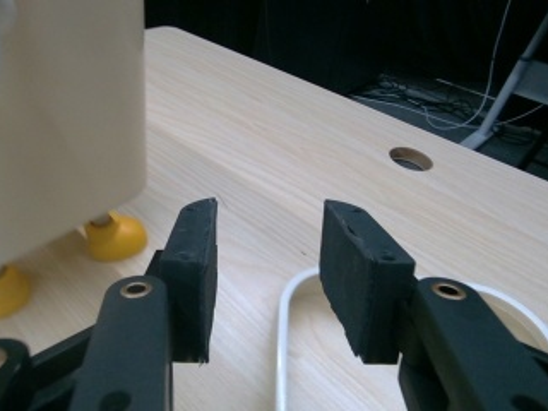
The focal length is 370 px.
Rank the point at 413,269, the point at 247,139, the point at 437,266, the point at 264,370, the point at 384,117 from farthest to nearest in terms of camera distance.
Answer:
1. the point at 384,117
2. the point at 247,139
3. the point at 437,266
4. the point at 264,370
5. the point at 413,269

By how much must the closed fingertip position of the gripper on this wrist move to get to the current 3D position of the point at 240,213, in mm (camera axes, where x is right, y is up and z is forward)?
(-28, -1, 222)

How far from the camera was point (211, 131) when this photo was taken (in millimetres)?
436

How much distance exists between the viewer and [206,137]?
0.42m

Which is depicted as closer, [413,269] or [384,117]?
[413,269]

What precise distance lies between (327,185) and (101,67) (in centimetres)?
26.4

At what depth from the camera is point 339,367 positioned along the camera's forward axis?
0.24 m

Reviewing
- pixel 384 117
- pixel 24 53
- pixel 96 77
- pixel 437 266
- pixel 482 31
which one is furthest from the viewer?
pixel 482 31

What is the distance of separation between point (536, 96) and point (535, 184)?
5.269 ft

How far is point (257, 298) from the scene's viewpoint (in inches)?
10.56

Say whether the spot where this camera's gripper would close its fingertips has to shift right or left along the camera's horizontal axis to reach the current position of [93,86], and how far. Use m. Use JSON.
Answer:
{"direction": "left", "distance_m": 0.080}

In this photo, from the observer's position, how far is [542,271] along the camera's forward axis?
337 mm

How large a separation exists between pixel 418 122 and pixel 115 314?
2.12m

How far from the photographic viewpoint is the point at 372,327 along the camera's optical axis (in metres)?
0.08

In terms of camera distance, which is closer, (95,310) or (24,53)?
(24,53)

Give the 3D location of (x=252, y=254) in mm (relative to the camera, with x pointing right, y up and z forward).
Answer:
(-18, -39, 301)

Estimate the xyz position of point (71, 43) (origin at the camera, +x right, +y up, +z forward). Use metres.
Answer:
(-0.083, 0.066, 0.144)

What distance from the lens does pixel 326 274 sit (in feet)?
0.33

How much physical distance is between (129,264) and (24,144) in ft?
0.46

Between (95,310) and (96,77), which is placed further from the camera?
(95,310)

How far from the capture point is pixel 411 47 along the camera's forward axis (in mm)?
2204

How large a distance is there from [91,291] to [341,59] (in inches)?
68.35

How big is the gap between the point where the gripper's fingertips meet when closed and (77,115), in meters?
0.11

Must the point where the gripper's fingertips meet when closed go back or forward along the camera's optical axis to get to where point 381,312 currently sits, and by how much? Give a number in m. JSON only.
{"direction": "back", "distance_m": 0.035}

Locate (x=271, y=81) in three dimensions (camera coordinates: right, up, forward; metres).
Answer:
(-0.005, 0.191, 0.573)

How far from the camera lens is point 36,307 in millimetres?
233

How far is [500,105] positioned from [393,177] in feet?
5.66
